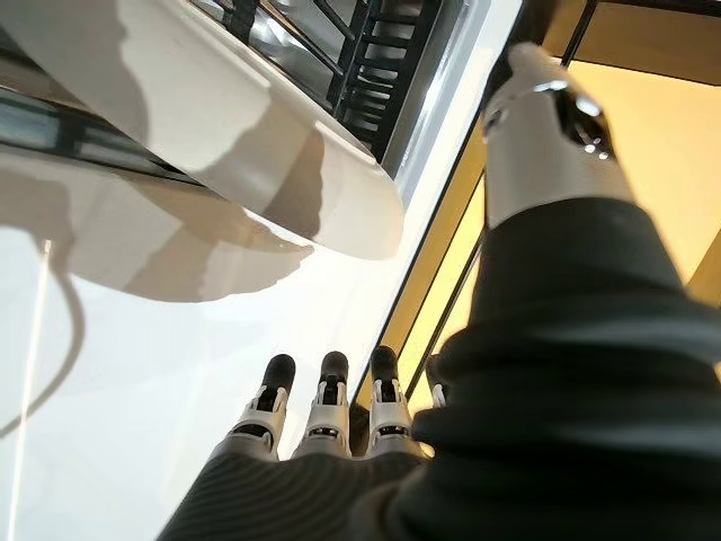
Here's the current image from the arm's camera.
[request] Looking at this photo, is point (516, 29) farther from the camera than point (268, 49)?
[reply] Yes.
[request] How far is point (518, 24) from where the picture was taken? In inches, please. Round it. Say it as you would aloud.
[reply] Fifteen inches.
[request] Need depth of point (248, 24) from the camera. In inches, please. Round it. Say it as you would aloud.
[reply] Nine inches.
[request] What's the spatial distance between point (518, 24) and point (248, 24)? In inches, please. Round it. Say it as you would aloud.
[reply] Twelve inches.
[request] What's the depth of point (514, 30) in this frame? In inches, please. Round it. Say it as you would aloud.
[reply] Fifteen inches.
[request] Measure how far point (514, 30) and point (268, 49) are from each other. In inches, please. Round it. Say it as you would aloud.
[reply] Eleven inches.
